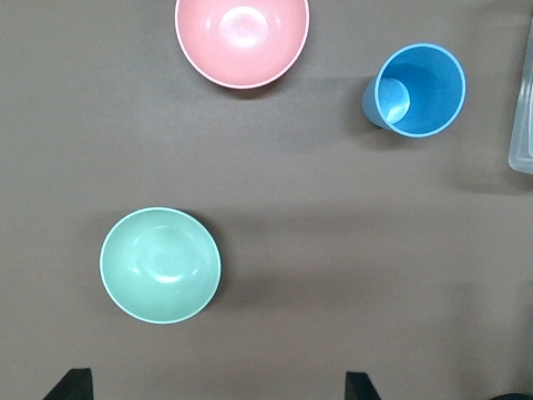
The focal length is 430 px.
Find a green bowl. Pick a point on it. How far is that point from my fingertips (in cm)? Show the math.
Where the fingertips would meet: pixel (222, 380), depth ≈ 16.4 cm
Green bowl: pixel (161, 260), depth ≈ 53.1 cm
Forward = object depth − fingertip depth = 53.1 − 16.4 = 36.7 cm
Right of the fingertips ≈ -10.0 cm
Down from the fingertips ≈ -1.5 cm
Total distance = √(forward² + right² + down²) = √(36.7² + (-10.0)² + (-1.5)²) = 38.1 cm
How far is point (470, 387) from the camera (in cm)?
56.3
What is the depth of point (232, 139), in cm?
50.5
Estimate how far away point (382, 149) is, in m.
0.51
